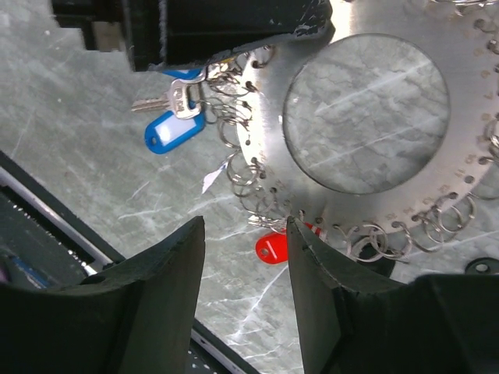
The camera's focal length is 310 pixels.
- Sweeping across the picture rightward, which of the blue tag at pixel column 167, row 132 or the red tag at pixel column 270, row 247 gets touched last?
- the red tag
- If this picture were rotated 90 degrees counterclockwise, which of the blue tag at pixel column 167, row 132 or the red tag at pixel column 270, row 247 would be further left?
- the blue tag
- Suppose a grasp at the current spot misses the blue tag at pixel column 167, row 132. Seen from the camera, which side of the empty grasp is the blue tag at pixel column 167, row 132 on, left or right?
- left
